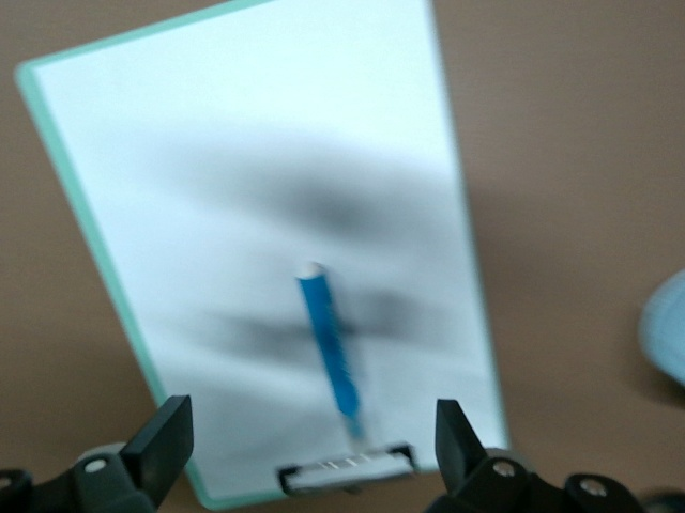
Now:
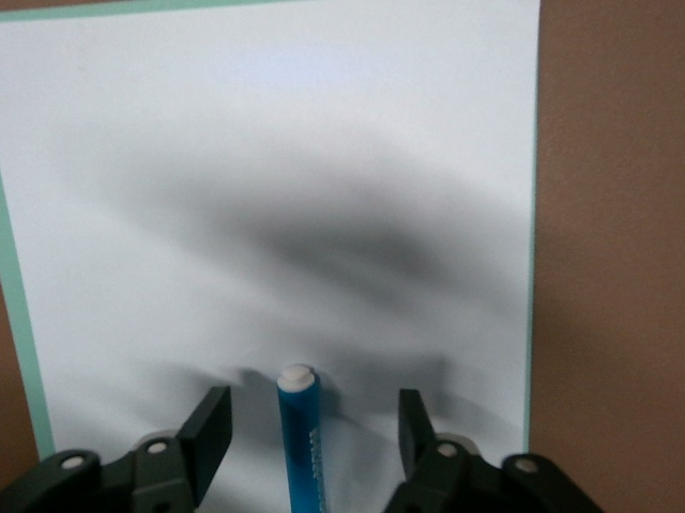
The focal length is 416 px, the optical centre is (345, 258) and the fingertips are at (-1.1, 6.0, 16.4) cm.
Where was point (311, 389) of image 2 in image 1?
[321, 276]
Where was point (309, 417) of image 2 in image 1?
[325, 294]
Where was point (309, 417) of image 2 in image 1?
[325, 294]
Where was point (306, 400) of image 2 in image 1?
[319, 283]
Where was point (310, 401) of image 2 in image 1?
[323, 283]
